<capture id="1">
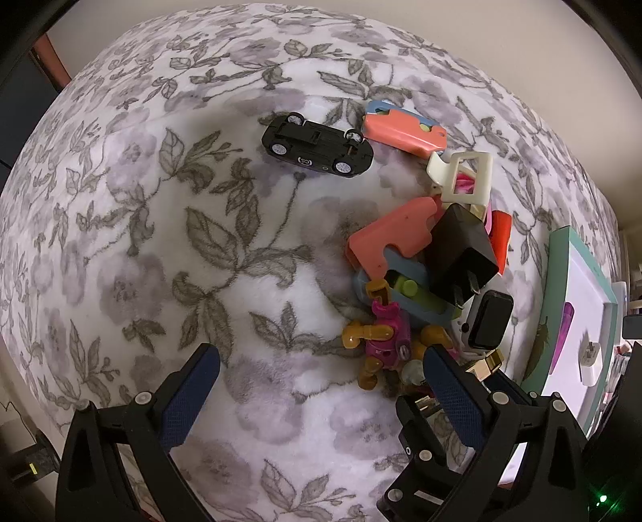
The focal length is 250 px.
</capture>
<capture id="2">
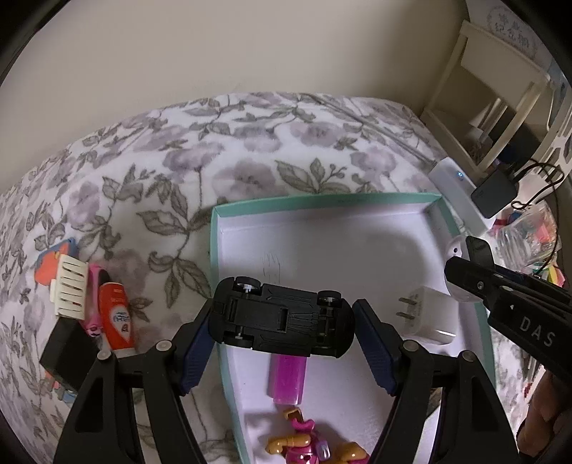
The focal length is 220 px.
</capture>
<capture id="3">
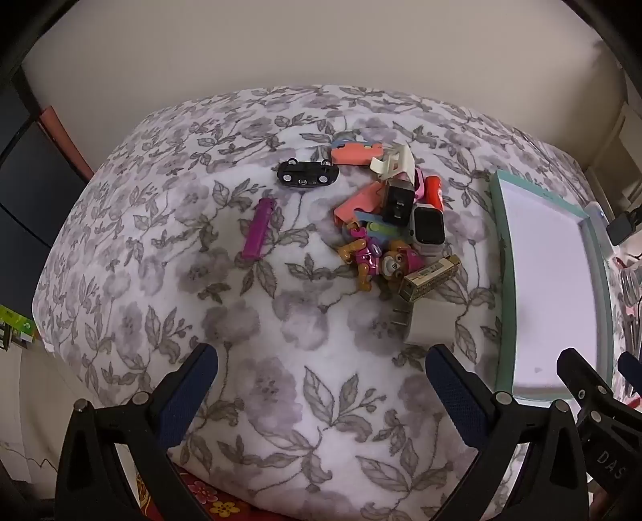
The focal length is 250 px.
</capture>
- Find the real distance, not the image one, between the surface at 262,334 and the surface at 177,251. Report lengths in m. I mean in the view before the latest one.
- 0.115 m.
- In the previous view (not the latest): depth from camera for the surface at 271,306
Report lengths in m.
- 0.104 m.
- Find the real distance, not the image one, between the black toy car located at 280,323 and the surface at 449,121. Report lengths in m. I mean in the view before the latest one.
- 0.635 m.
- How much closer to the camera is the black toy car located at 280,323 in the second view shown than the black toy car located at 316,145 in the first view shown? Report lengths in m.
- 0.045 m.
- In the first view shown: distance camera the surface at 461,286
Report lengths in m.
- 0.120 m.
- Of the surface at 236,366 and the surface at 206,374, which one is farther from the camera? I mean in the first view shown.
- The surface at 236,366.
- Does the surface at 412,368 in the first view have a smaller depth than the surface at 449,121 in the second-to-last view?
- Yep.
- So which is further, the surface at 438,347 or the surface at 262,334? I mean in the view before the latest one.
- The surface at 438,347.
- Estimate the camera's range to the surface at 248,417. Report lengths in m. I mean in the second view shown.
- 0.119 m.
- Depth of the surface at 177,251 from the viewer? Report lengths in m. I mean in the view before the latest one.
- 0.171 m.
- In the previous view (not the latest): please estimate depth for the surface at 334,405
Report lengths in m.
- 0.127 m.
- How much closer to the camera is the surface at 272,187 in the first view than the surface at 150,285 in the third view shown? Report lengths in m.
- 0.098 m.
